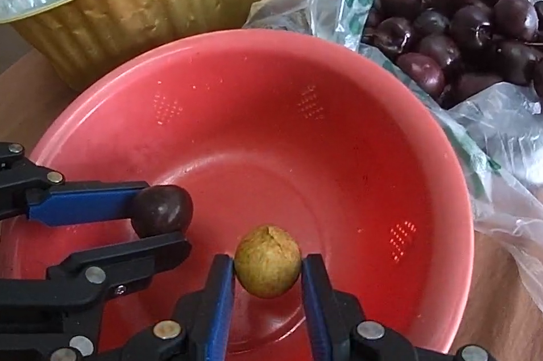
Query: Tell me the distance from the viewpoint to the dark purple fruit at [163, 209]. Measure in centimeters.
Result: 14.0 centimeters
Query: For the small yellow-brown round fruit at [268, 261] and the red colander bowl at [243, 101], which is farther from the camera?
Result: the red colander bowl
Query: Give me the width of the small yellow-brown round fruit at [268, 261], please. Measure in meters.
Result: 0.024 meters
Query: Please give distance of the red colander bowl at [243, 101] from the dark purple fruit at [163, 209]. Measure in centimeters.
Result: 7.4 centimeters
